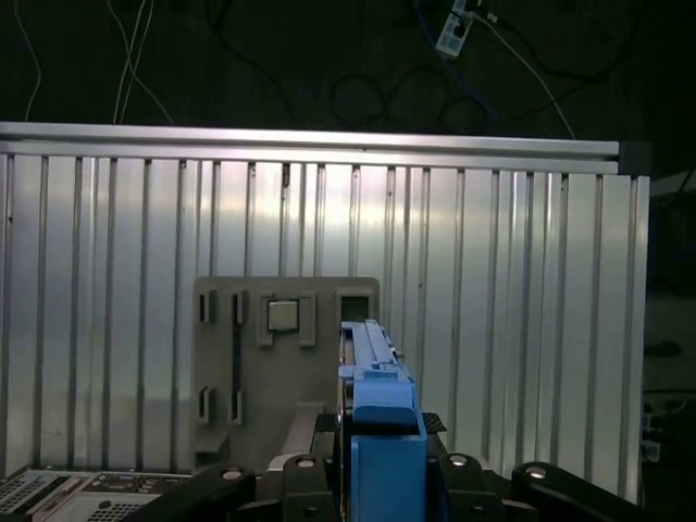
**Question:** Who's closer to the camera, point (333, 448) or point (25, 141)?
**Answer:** point (333, 448)

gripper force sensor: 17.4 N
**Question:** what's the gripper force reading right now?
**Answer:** it's 17.4 N

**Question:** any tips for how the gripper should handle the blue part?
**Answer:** grip its sides gently and keep it upright

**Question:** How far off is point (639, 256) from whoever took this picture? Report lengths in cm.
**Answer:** 49.0

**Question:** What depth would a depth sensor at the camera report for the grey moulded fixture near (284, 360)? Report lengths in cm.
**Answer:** 48.4

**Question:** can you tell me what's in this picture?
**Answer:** a robot gripper's camera looks down at a ridged silvery metal surface with a grey moulded plate on it and a blue plastic part by the gripper, with loose cables on the dark floor beyond.

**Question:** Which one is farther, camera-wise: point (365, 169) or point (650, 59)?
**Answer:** point (650, 59)

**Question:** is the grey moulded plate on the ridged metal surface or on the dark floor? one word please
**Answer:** surface

